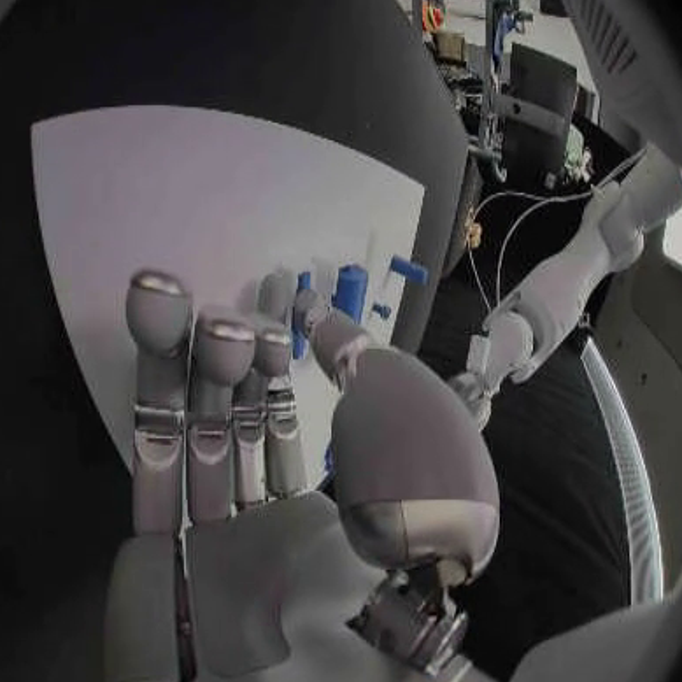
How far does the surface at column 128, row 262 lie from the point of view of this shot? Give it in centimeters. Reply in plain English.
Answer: Approximately 6.5 cm.
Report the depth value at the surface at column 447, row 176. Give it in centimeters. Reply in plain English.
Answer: Estimated at 42.4 cm.
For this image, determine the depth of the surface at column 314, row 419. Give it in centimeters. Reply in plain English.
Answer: I'd estimate 25.3 cm.
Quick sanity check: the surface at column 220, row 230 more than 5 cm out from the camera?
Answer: yes
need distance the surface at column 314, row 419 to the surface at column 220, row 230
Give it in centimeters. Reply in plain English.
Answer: I'd say 19.4 cm.
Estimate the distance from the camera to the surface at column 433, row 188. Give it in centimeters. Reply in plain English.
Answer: About 36.3 cm from the camera.
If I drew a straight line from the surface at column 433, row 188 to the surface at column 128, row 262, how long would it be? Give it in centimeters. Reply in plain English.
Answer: approx 42.5 cm
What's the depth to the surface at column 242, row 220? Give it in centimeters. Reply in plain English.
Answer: I'd estimate 10.4 cm.
